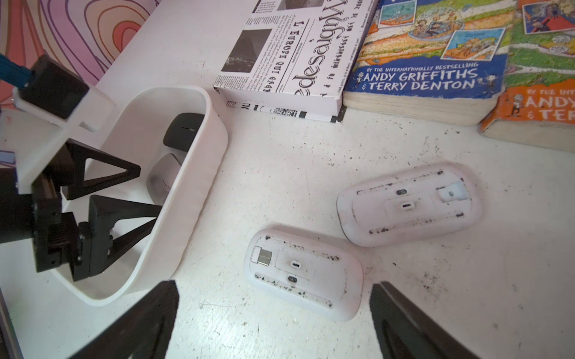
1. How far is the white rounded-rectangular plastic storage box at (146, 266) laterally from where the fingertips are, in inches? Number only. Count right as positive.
-5.2
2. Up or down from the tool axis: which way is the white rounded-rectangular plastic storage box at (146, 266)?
down
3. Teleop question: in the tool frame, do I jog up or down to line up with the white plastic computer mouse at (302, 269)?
down
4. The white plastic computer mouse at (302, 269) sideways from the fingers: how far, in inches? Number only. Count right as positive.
+0.8
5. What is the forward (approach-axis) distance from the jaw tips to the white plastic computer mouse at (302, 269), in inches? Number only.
2.6
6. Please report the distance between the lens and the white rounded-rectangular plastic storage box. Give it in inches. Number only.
7.9
